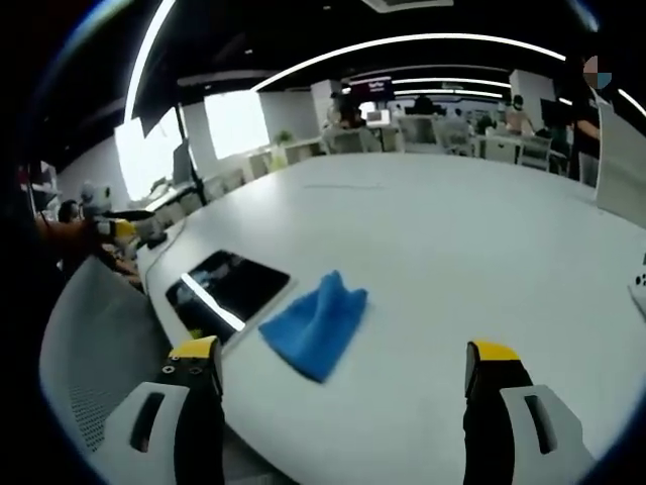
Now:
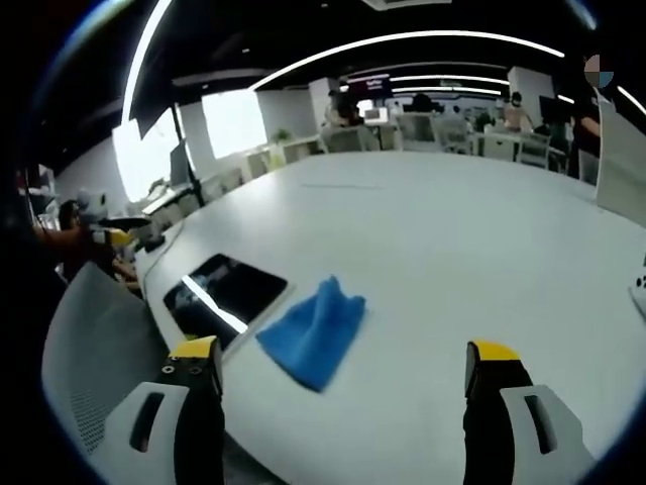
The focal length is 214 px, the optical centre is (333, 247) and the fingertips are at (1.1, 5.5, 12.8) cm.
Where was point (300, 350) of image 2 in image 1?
[302, 341]
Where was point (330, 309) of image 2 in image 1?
[332, 303]
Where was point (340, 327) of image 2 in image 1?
[342, 319]
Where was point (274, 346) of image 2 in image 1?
[276, 337]
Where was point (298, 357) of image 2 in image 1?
[300, 348]
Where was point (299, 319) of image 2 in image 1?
[301, 312]
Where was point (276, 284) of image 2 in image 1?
[278, 279]
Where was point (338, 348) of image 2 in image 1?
[340, 339]
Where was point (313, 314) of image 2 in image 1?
[315, 307]
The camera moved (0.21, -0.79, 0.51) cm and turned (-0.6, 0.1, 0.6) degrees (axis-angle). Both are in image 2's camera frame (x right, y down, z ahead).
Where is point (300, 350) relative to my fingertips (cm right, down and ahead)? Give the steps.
In image 1: (302, 341)
Lens distortion: too large to triangulate
Depth by eye ≈ 18.2 cm
Right of the camera ≈ -3.1 cm
Down from the camera ≈ 9.6 cm
From the fingertips = (right, down, depth) − fingertips = (-3.1, 9.6, 18.2) − (1.1, 5.5, 12.8) = (-4.2, 4.1, 5.4) cm
Would closing now pinch that exact spot? no
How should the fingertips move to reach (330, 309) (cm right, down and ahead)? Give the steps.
In image 1: (332, 303)
Lens distortion: small
With the camera's turn undone = (332, 303) rotated by (0.6, -0.1, -0.6) degrees = (332, 301)
Parallax in y = 301 − 309 = -8 px, too small to triangulate
Depth by eye ≈ 21.1 cm
Right of the camera ≈ -0.3 cm
Down from the camera ≈ 6.3 cm
From the fingertips = (right, down, depth) − fingertips = (-0.3, 6.3, 21.1) − (1.1, 5.5, 12.8) = (-1.4, 0.8, 8.3) cm
Would closing now pinch that exact spot? no
